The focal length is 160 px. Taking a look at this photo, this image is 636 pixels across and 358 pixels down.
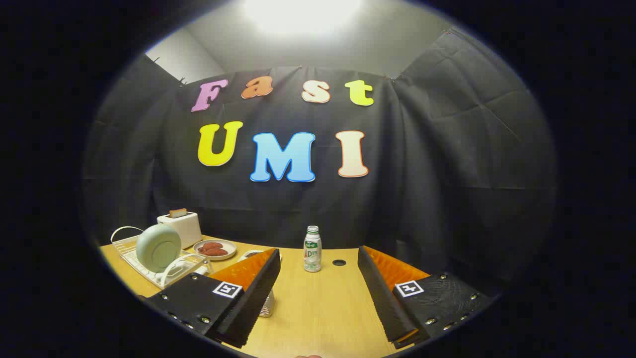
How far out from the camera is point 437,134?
0.643 meters

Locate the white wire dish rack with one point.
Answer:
[130, 250]

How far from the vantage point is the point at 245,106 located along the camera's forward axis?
0.826m

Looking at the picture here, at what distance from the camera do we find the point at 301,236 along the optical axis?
82.2 centimetres

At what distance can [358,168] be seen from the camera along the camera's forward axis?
870 mm

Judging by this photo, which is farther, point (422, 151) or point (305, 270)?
point (422, 151)

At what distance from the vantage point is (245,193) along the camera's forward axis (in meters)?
0.803

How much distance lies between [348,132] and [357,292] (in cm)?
86.4

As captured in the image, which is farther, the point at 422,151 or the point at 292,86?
the point at 292,86

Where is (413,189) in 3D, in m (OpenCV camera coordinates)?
(0.466, 0.024, 0.749)

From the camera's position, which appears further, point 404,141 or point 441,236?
point 404,141

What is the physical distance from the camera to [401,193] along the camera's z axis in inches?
32.37

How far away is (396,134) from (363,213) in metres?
0.572

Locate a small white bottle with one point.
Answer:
[312, 248]

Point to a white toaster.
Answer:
(180, 226)

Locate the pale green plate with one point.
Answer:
(158, 247)

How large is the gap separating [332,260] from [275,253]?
20.24 inches

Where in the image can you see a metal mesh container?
(267,306)

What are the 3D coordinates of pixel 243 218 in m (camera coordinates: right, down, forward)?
(-0.429, 0.204, 0.791)

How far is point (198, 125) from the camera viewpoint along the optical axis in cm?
77.6

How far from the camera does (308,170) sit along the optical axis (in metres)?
0.850

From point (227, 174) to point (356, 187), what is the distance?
0.715 m
